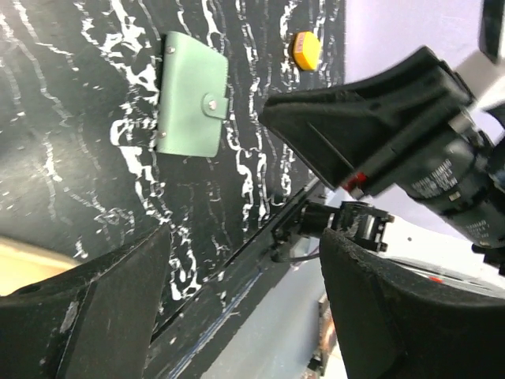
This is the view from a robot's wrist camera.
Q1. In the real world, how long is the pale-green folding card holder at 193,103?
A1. The longest side of the pale-green folding card holder at 193,103 is approximately 10.3 cm.

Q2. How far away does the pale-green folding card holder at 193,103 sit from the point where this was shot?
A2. The distance from the camera to the pale-green folding card holder at 193,103 is 28.9 cm.

